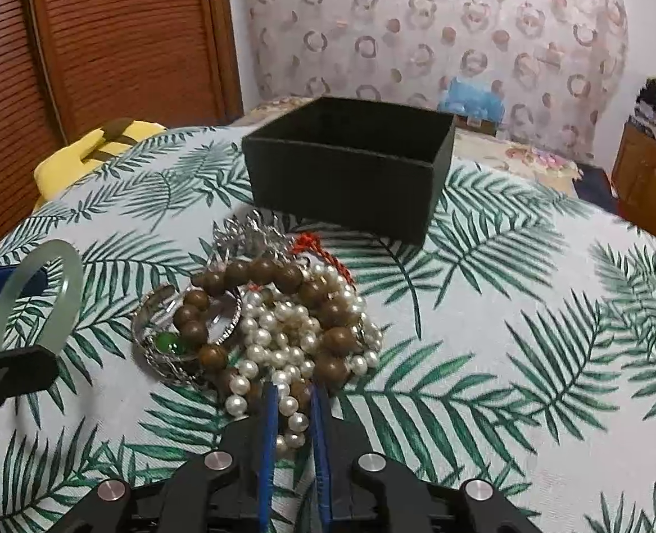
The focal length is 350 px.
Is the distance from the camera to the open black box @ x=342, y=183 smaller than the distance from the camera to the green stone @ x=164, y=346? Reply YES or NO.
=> NO
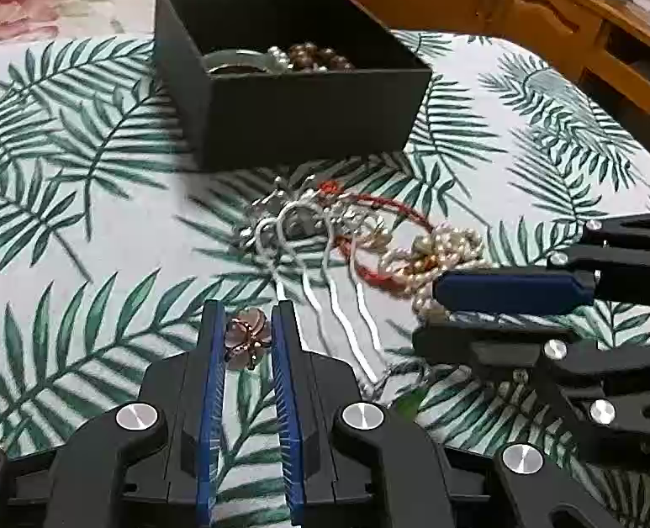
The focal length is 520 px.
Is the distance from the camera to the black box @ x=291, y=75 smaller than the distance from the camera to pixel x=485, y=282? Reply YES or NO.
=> NO
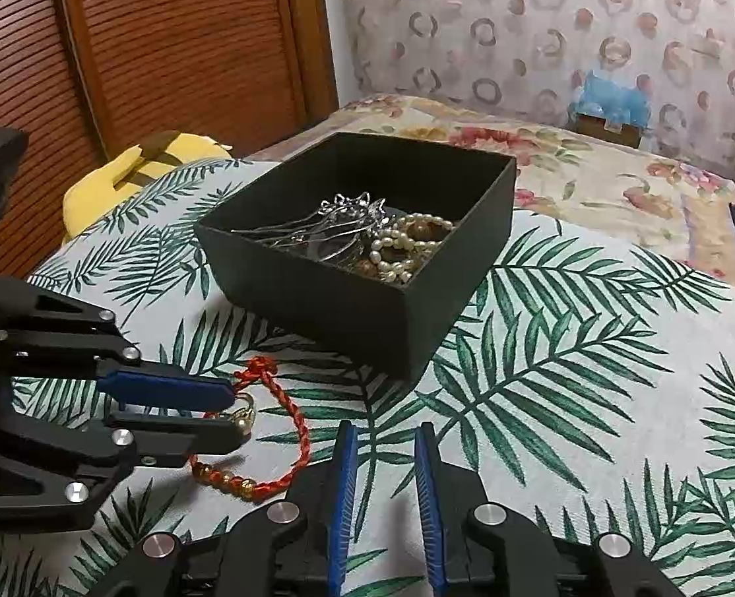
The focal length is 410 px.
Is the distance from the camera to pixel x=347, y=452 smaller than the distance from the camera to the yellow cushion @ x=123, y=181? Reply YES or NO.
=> YES
